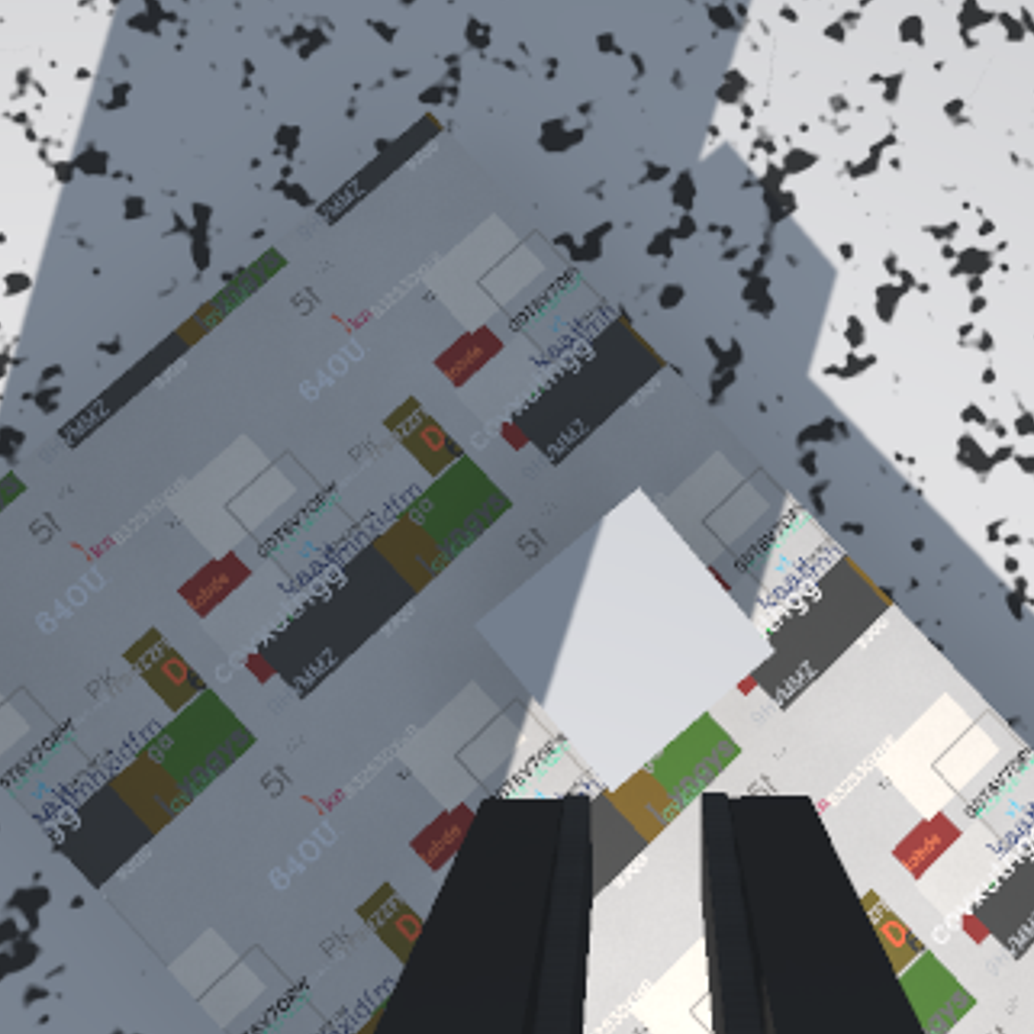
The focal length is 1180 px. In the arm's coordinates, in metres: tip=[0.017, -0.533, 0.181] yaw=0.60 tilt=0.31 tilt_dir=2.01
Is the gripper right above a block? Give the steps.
Block: pixel (623, 639)
Spot straight below the gripper: (616, 724)
Gap right in the image: about 0.001 m
Gap up in the image: about 0.014 m
Image right, in the arm's axes = (cos(yaw), sin(yaw)) = (cos(0.60), sin(0.60)) = (0.825, 0.565)
Image up, in the arm's axes = (-sin(yaw), cos(yaw)) = (-0.565, 0.825)
Move = gap right * image right + gap up * image up = 0.001 * (0.825, 0.565) + 0.014 * (-0.565, 0.825) = (-0.007, 0.012) m
New position = tip + move = (0.017, -0.533) + (-0.007, 0.012) = (0.010, -0.521) m
Length of the move = sqrt((-0.007)^2 + 0.012^2) = 0.014 m
Lined up (within 0.02 m)? 0.014 < 0.02, so yes
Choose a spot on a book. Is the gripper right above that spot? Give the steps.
Book: pixel (355, 716)
Spot straight below the gripper: (616, 724)
Gap right in the image: about -0.047 m
Gap up in the image: about -0.002 m
Image right, in the arm's axes = (cos(yaw), sin(yaw)) = (cos(0.60), sin(0.60)) = (0.825, 0.565)
Image up, in the arm's axes = (-sin(yaw), cos(yaw)) = (-0.565, 0.825)
Move = gap right * image right + gap up * image up = -0.047 * (0.825, 0.565) + (-0.002) * (-0.565, 0.825) = (-0.038, -0.028) m
New position = tip + move = (0.017, -0.533) + (-0.038, -0.028) = (-0.021, -0.561) m
Length of the move = sqrt((-0.038)^2 + (-0.028)^2) = 0.047 m
Lined up (within 0.02 m)? 0.047 >= 0.02, so no
